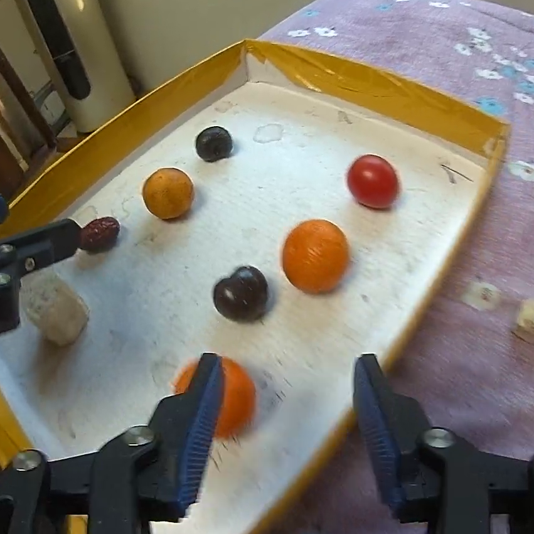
Question: If the picture were gradually cropped from its left side, which of the dark round cherry near 241,296 or the pale cylindrical block near 49,302 would survive longer?
Answer: The dark round cherry.

Question: If this photo were printed on thin paper and viewed through the back against a light, would the dark round cherry near 241,296 appear to the left or right of the pale cylindrical block near 49,302?
Answer: Left.

